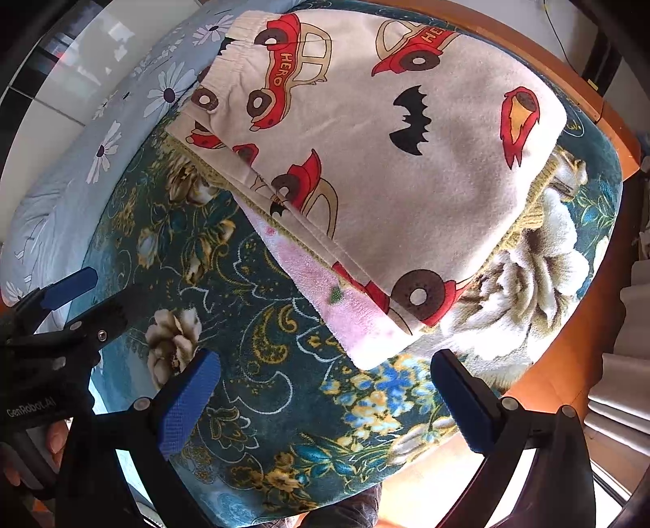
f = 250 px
please estimate depth for the surface at (497,178)
[millimetres] Leave out the unit.
84
Estimate depth: the surface at (486,161). [millimetres] Leave out the unit.
86
The surface at (203,265): less than 500mm from camera? Answer yes or no.
yes
Kindly provide the distance between the surface at (491,233) and the surface at (284,291). [millimetres] Leave out the unit.
211
How far is the surface at (202,320) from where the picture was taken, in millimetres? Leave out the unit.
293
Which object has the greater depth, the surface at (491,233) or the surface at (233,447)?
surface at (233,447)
Please estimate how far the surface at (486,161) lies from the surface at (203,265). [millimetres] Leave out the unit.
316
In three-dimensional space, how far apart are the surface at (202,320) and the surface at (233,447), in millimetres? Leave out the unit.
178
